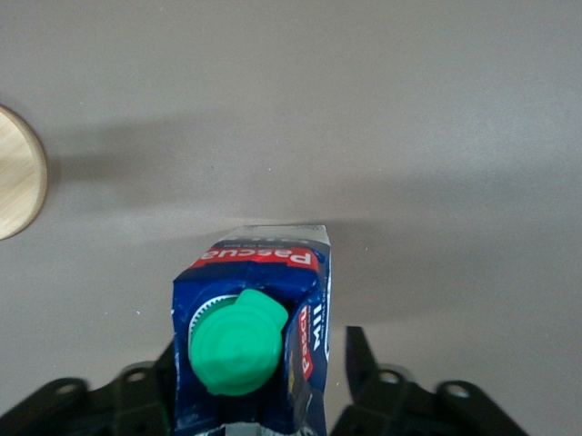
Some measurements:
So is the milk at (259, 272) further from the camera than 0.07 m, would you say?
yes
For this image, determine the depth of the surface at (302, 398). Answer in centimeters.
12 cm
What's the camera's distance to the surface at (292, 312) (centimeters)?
12 cm
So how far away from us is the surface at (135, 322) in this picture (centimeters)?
32 cm
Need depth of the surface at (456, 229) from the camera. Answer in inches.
12 in
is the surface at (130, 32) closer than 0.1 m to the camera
no
